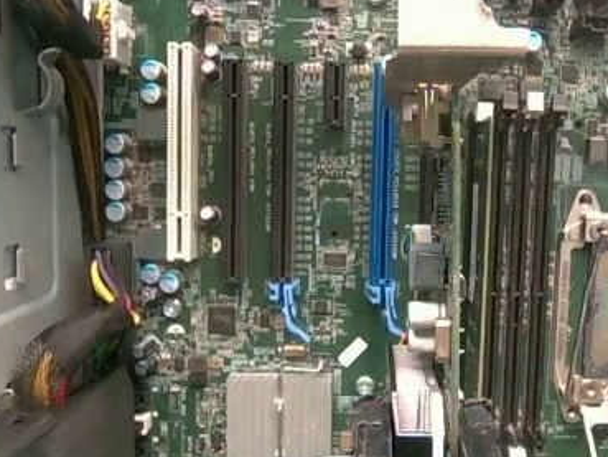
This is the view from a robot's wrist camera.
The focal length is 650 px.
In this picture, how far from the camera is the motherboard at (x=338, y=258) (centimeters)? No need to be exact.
27
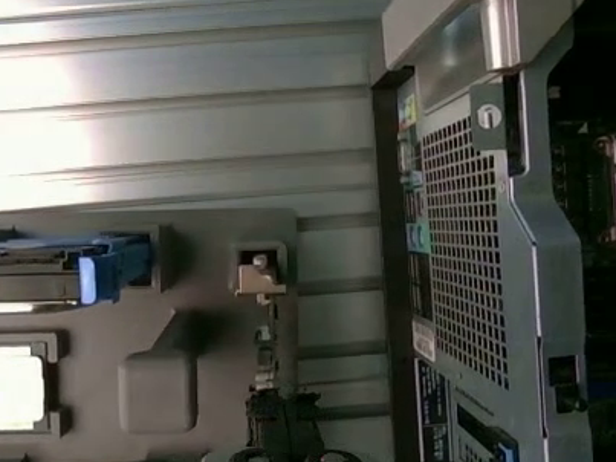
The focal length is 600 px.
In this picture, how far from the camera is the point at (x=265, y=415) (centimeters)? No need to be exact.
14
